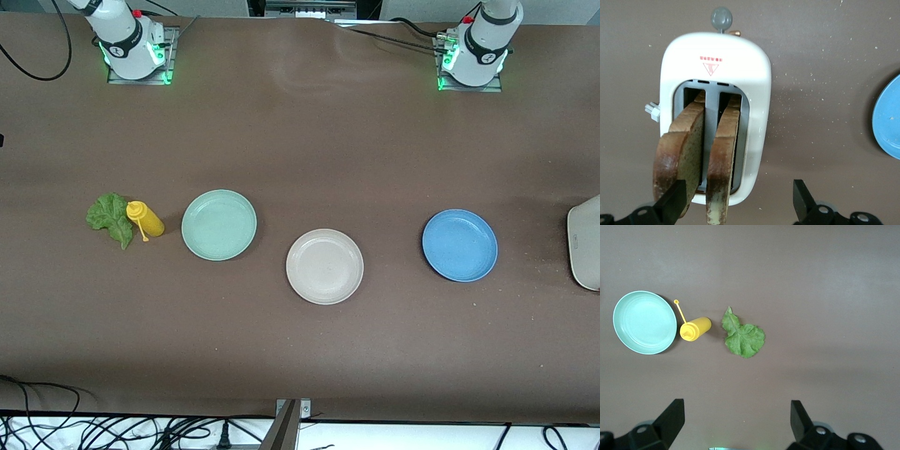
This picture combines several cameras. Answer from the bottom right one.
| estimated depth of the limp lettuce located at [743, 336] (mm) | 572 |
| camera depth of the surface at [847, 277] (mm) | 539 |
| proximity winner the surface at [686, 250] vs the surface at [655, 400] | surface at [686, 250] |
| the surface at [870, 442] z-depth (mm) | 93 |
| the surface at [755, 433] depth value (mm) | 657 |
